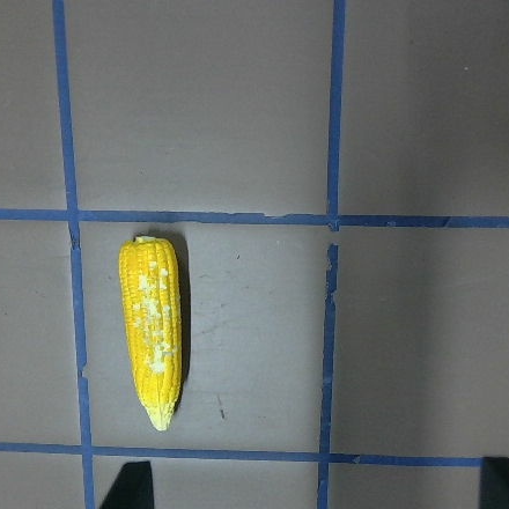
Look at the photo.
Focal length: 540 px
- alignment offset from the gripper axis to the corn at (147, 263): left 118 mm, up 38 mm
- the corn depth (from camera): 452 mm
